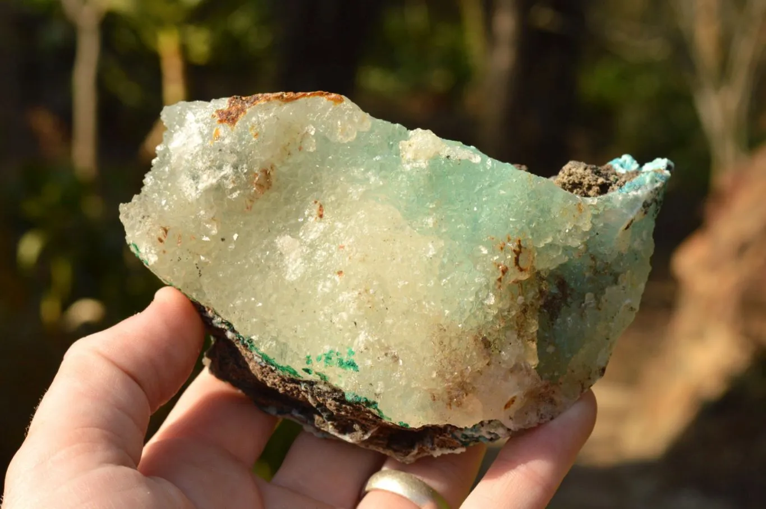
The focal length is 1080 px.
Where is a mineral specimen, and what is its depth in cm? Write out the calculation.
Pixel: (392, 268)
Edges: (120, 207), (629, 318)
Apparent size = sqrt((629 - 120)^2 + (318 - 207)^2) = 521 px
Real size ≈ 12.2 cm
Depth = focal length * real size / apparent size = 1080 * 12.2 / 521 = 25.3 cm
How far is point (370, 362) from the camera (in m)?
0.246
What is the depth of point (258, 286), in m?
0.254
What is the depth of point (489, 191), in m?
0.249
